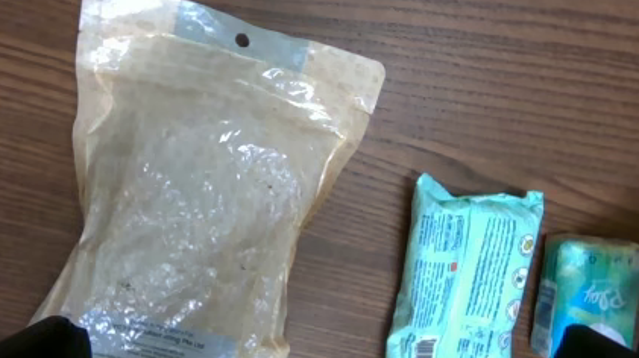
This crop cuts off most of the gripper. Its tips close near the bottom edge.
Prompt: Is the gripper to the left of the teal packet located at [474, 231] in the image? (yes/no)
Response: Yes

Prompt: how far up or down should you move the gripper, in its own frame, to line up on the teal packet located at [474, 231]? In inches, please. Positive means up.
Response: -3.1

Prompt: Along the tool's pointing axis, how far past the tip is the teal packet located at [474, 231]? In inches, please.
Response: 6.4

